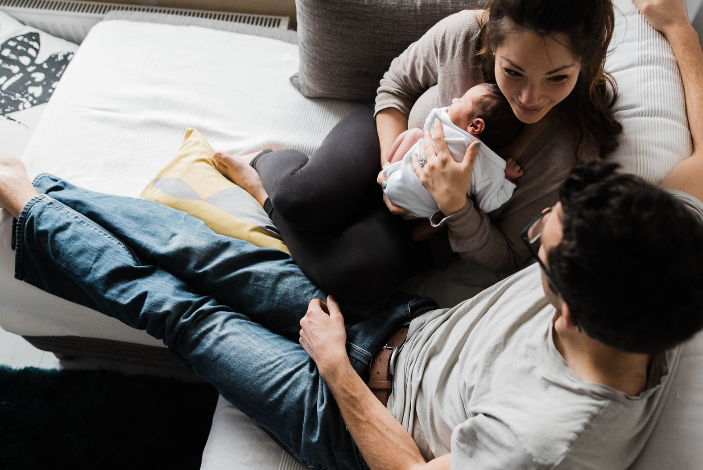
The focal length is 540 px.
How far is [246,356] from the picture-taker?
118cm

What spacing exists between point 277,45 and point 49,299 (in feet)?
3.53

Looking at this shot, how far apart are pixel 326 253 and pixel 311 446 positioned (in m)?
0.44

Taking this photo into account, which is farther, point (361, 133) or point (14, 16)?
point (14, 16)

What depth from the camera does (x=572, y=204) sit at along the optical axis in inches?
29.6

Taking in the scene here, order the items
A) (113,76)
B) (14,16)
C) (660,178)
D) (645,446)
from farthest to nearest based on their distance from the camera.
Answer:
(14,16)
(113,76)
(660,178)
(645,446)

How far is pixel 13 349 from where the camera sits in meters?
1.77

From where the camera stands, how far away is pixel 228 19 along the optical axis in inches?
82.8

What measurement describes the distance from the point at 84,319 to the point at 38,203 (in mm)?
332

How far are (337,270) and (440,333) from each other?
284 millimetres

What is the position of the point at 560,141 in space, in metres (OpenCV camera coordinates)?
(0.46, -0.21, 1.20)

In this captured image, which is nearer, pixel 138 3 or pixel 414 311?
pixel 414 311

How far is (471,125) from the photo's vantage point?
3.92 ft

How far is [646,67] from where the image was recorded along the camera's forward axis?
1.29 metres

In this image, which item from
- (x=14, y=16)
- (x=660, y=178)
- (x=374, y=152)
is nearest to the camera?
(x=660, y=178)

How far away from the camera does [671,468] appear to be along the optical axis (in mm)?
847

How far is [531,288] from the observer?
103cm

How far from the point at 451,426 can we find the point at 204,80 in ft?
4.24

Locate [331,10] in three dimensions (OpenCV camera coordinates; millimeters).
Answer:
(-55, -609, 1452)

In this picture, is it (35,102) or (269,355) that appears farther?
(35,102)

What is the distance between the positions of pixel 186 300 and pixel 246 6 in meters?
1.38

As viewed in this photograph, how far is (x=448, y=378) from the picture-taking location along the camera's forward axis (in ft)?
3.53

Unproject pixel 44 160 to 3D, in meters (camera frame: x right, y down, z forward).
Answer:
(-0.89, -0.22, 1.55)
